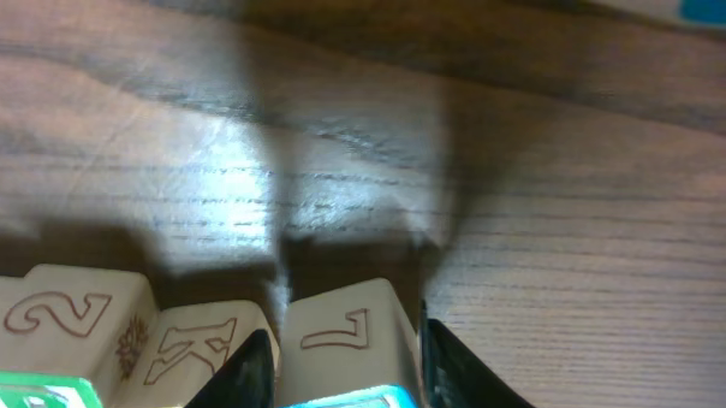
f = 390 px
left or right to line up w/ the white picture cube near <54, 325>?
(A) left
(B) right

(A) left

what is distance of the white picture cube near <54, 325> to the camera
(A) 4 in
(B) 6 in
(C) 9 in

(A) 4 in

